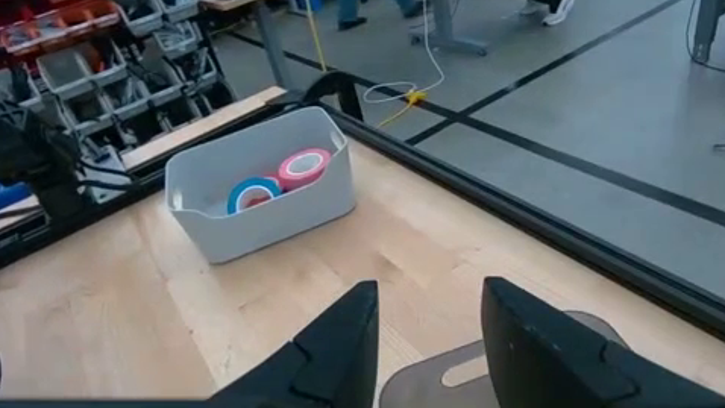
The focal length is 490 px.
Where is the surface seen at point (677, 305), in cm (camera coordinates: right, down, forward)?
(23.1, 7.5, 34.8)

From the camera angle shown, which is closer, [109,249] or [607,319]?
[607,319]

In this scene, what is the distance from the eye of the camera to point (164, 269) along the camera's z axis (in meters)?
0.550

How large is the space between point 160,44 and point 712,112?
235.4 cm

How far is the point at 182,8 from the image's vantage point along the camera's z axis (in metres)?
2.097

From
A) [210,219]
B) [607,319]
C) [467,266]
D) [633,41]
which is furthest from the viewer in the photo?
[633,41]

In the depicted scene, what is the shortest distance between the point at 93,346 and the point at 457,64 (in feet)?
9.453

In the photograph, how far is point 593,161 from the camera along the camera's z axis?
1932 millimetres

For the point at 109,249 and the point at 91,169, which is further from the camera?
the point at 91,169

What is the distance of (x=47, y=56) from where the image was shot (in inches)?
79.42

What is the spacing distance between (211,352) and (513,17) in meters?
3.593

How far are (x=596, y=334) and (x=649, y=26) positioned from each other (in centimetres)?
339.2

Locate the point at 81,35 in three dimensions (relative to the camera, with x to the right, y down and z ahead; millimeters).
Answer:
(-1136, -679, 2034)

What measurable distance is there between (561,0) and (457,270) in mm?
3205

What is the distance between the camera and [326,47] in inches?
152.50

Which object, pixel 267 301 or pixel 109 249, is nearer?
pixel 267 301

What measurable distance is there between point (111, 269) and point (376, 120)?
218.6 cm

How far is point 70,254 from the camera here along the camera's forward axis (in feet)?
2.041

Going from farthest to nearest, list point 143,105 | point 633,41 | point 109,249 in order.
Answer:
1. point 633,41
2. point 143,105
3. point 109,249

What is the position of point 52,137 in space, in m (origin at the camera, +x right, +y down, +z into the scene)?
(-0.385, -0.083, 0.625)

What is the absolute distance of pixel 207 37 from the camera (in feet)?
7.403

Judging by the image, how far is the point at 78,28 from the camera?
79.10 inches

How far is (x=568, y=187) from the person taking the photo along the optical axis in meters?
1.839
